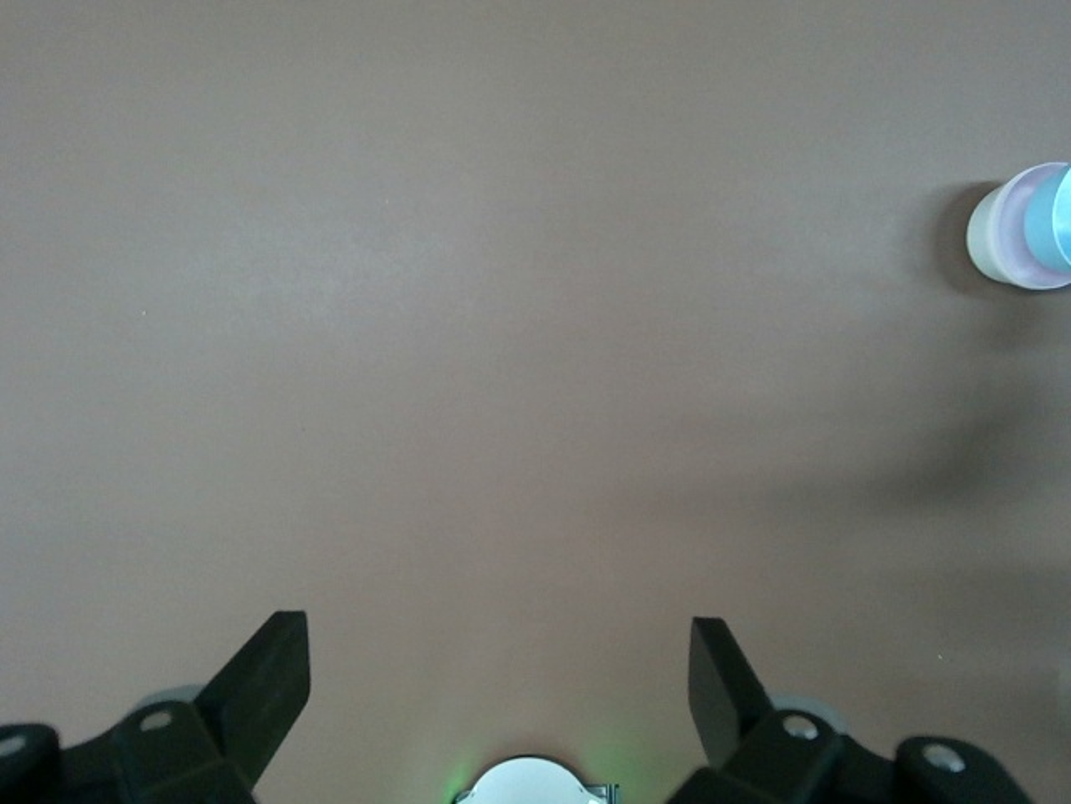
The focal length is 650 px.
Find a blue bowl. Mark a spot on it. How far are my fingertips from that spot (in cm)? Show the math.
Where the fingertips would meet: at (500, 654), depth ≈ 16.4 cm
Blue bowl: at (1046, 225), depth ≈ 56.7 cm
Ahead = object depth - fingertip depth = 56.7 - 16.4 = 40.3 cm
Right of the fingertips ≈ 45.7 cm
Down from the fingertips ≈ -22.4 cm
Straight-line distance = √(ahead² + right² + down²) = √(40.3² + 45.7² + (-22.4)²) = 64.9 cm
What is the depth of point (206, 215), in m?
0.668
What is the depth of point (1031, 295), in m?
0.677
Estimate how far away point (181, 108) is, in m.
0.656
